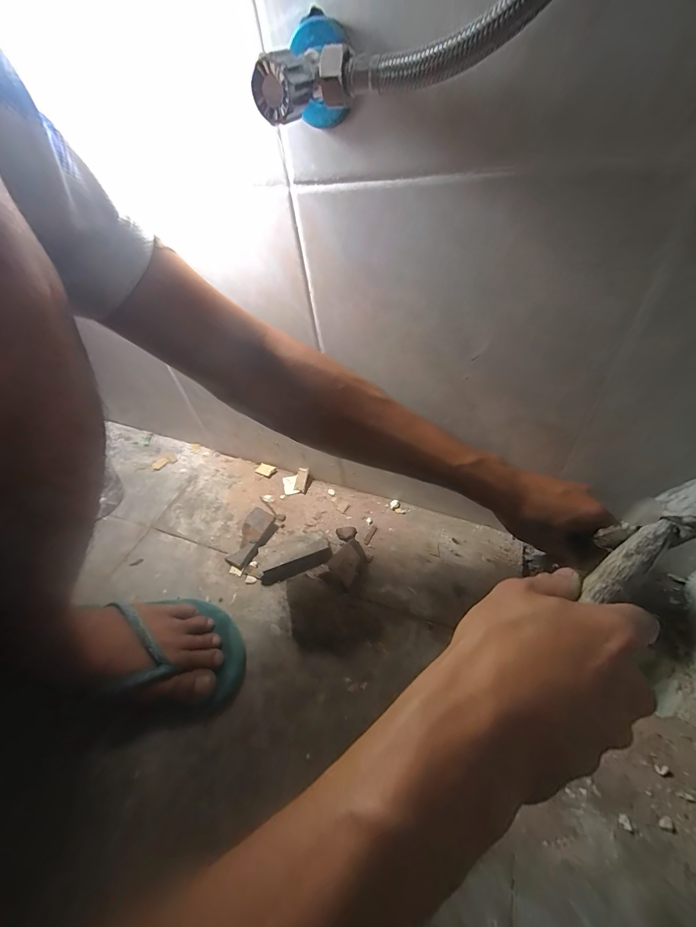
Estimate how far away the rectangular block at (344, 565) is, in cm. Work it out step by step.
Edges: (361, 545), (332, 580)
Actual span ≈ 5.6 cm
Span in the image = √((361 - 332)² + (580 - 545)²) = 45 px
Focal length ≈ 350 px
Depth = focal length × actual span / span in the image = 350 × 5.6 / 45 = 43.6 cm
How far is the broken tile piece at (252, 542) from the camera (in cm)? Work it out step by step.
Edges: (267, 511), (238, 569)
Actual span ≈ 8.9 cm
Span in the image = √((267 - 238)² + (569 - 511)²) = 65 px
Depth = focal length × actual span / span in the image = 350 × 8.9 / 65 = 47.9 cm
